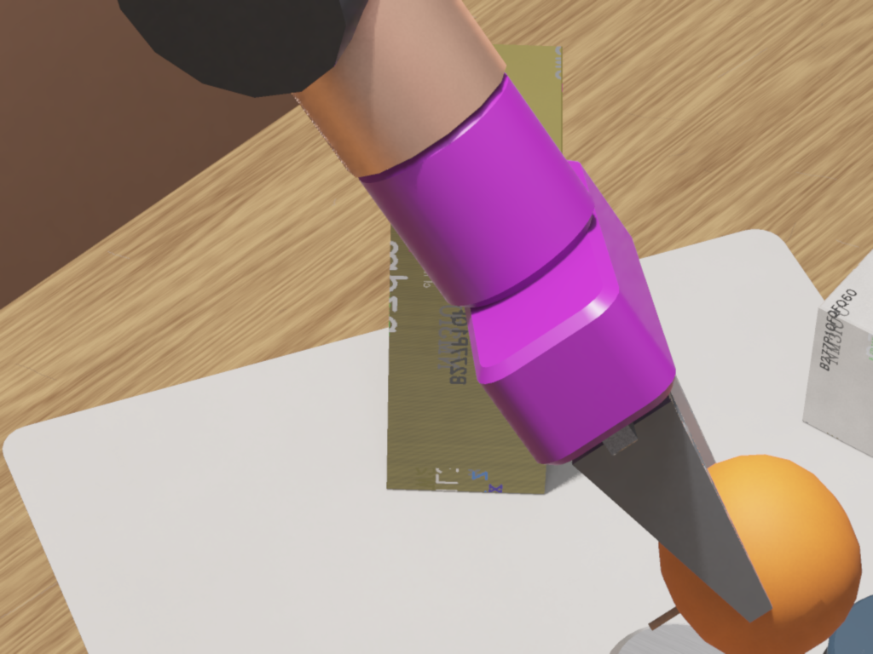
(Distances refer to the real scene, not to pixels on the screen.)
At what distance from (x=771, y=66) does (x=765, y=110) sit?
0.03 metres

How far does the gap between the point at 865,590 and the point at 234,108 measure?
24.48 inches

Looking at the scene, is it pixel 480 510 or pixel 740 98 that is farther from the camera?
pixel 740 98

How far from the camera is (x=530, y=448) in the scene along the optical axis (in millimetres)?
903

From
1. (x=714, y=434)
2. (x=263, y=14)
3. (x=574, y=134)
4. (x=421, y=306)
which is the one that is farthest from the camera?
(x=574, y=134)

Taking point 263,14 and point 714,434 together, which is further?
point 714,434

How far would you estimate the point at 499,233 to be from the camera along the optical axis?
3.023 feet

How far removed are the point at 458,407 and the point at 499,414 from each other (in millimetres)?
17

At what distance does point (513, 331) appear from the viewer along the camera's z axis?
2.972 feet

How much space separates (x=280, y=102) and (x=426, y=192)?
3.310 feet

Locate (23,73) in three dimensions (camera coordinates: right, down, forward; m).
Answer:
(-0.209, -0.129, 1.725)

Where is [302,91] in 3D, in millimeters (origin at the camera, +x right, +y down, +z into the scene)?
(-36, -64, 916)

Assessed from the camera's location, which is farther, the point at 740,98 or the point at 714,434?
the point at 740,98

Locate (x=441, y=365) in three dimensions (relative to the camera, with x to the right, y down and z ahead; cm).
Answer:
(0.2, 1.6, 136.5)

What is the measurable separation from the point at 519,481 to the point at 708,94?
0.27 meters

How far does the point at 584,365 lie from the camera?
890mm

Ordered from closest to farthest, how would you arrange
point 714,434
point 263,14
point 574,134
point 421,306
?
1. point 263,14
2. point 421,306
3. point 714,434
4. point 574,134

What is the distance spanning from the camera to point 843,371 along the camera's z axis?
141.7 centimetres

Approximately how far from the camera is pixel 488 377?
894 mm

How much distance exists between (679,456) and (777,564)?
0.06 metres

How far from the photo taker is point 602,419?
0.90 metres

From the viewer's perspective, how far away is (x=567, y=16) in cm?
163.9

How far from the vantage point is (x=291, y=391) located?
1.46 metres
